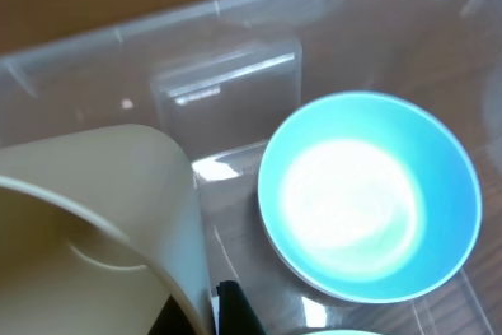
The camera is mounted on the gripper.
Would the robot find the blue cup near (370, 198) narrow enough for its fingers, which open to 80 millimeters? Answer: No
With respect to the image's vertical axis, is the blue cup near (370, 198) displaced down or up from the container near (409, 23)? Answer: Down
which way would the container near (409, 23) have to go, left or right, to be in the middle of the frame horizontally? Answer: Left
